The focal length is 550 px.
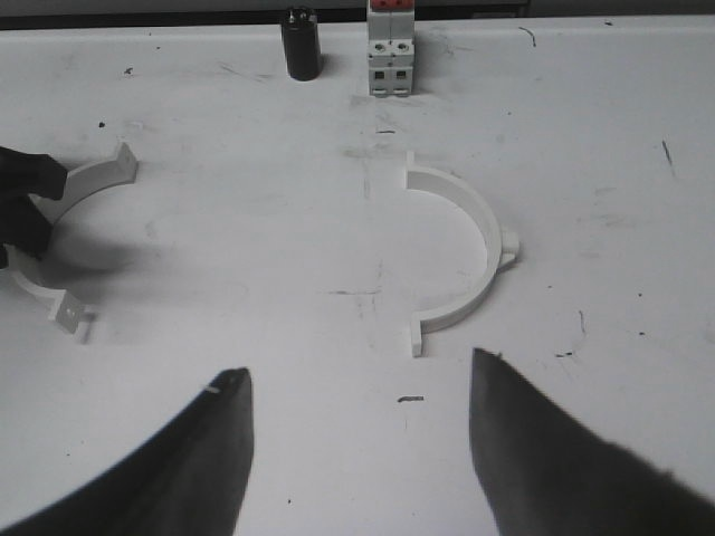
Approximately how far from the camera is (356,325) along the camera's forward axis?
353mm

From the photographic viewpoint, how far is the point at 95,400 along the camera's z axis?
0.34 metres

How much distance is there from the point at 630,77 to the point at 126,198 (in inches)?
16.20

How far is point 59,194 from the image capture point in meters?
0.35

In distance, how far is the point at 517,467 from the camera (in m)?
0.09

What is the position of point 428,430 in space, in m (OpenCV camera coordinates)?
(0.043, 0.101, 0.318)

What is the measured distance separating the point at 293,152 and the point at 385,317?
158 millimetres

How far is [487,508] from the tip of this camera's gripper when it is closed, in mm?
217

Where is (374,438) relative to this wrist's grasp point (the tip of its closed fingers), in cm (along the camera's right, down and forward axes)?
(0.9, 7.3, 20.0)

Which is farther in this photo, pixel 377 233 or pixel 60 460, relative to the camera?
pixel 377 233

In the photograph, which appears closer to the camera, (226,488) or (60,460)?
(226,488)

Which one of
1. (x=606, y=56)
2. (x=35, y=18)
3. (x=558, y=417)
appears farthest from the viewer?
(x=35, y=18)

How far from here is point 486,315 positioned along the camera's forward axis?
35.3 centimetres

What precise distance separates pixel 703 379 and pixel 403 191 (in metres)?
0.22

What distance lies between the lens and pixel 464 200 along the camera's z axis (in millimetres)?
389

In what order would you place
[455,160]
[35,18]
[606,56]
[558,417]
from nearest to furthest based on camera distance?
[558,417]
[455,160]
[606,56]
[35,18]

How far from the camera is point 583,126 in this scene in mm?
429

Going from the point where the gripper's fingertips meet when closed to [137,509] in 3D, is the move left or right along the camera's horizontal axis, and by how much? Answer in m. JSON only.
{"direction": "left", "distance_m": 0.029}

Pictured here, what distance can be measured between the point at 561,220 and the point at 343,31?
26.3cm

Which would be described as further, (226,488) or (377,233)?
(377,233)

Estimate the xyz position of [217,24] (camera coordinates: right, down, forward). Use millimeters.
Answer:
(-129, -218, 522)

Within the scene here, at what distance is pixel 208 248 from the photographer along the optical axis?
38.9 centimetres

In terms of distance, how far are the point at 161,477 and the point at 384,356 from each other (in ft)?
0.90

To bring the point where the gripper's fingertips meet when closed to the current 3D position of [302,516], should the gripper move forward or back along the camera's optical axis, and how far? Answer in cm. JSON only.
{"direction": "forward", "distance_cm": 18.1}

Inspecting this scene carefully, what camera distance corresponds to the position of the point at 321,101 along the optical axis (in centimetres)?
45.8

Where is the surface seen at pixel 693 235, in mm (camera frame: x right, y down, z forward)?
(229, -14, 375)

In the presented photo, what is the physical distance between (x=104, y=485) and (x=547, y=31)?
0.51 metres
